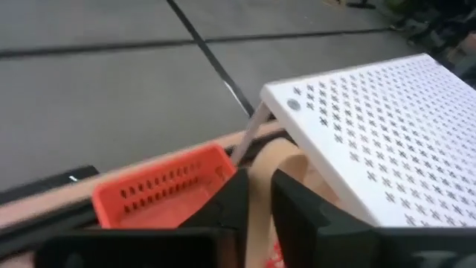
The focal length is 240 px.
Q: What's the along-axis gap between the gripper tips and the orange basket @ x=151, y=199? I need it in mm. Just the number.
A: 94
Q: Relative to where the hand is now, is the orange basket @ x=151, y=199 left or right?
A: left
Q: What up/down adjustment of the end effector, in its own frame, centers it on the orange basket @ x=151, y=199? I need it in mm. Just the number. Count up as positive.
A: -77
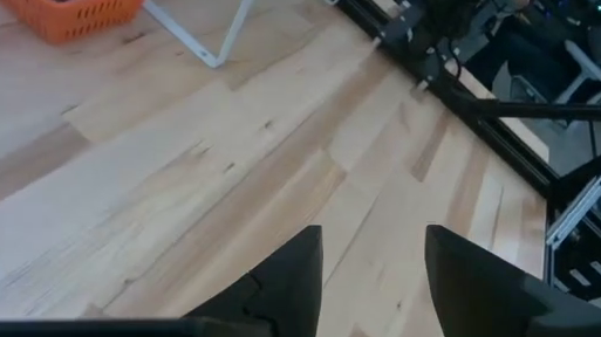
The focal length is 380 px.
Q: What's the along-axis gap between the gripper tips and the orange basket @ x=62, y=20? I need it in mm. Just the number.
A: 228
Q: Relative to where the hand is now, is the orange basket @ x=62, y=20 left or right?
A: left
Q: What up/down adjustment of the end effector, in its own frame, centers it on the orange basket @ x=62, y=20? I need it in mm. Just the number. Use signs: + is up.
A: 69
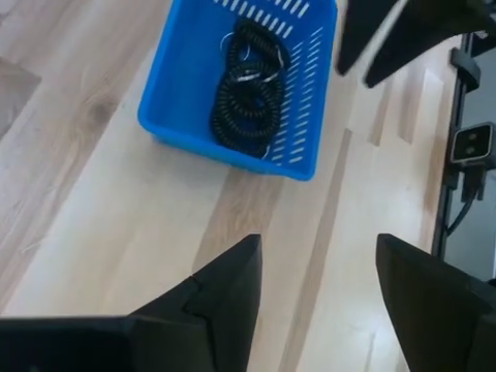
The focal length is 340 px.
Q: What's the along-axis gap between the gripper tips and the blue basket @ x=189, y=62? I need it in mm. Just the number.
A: 178
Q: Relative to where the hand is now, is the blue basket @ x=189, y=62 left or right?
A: left
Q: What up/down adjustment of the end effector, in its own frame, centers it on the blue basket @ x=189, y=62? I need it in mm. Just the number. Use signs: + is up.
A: 59
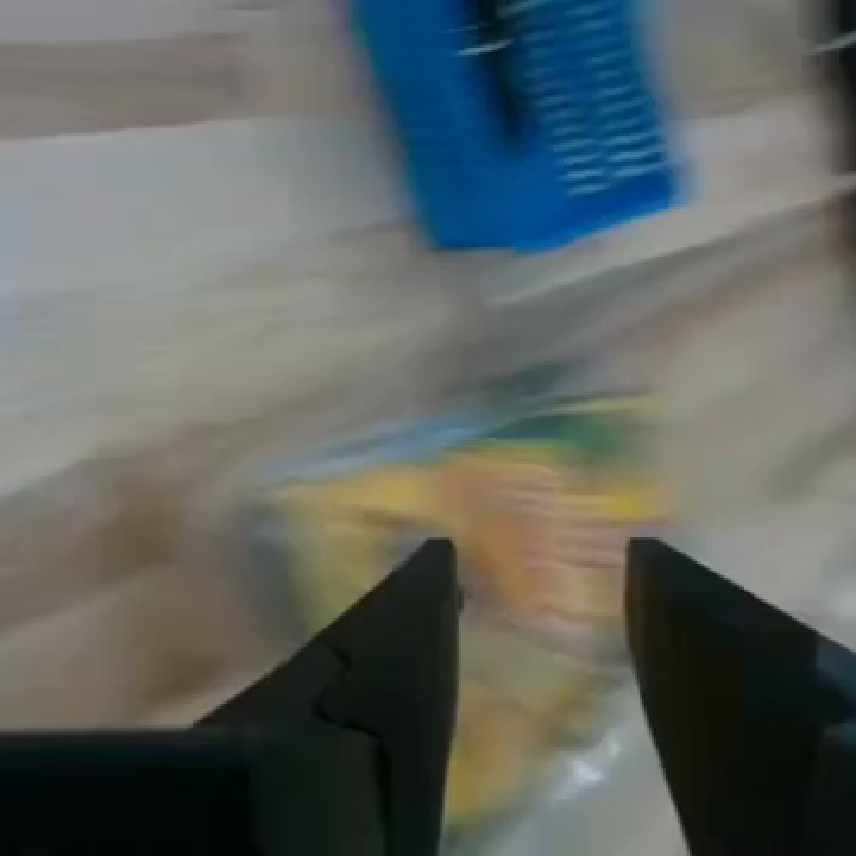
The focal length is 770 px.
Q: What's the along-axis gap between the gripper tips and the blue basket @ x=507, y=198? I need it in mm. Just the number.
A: 183
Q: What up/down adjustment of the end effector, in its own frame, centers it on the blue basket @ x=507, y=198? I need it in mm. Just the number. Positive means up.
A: 41
